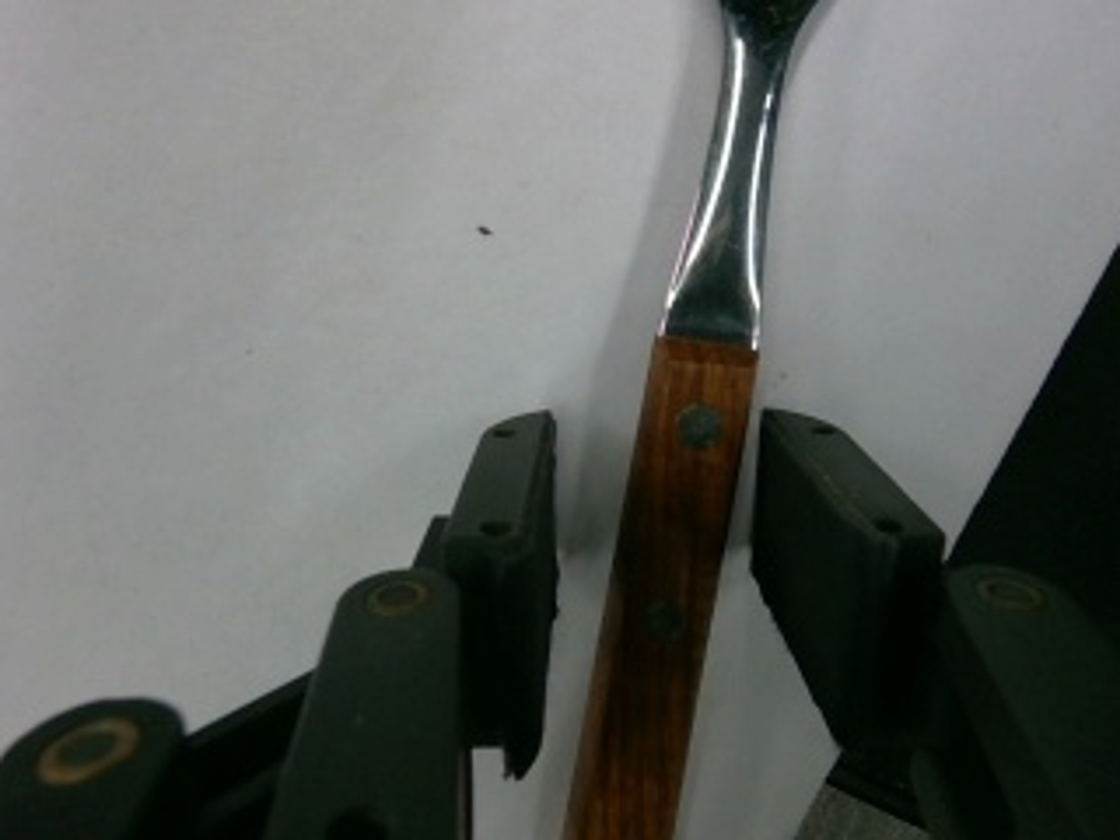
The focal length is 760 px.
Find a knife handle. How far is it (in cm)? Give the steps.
Position in the image: (701, 376)
Edge pixels: (612, 585), (712, 603)
Apparent size = √((712 - 612)² + (603 - 585)²) = 102 px
Actual size ≈ 1.3 cm
Depth = focal length · actual size / apparent size = 760 · 1.3 / 102 = 9.7 cm
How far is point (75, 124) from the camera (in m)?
0.104
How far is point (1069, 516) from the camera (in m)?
0.118
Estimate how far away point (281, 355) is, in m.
0.110
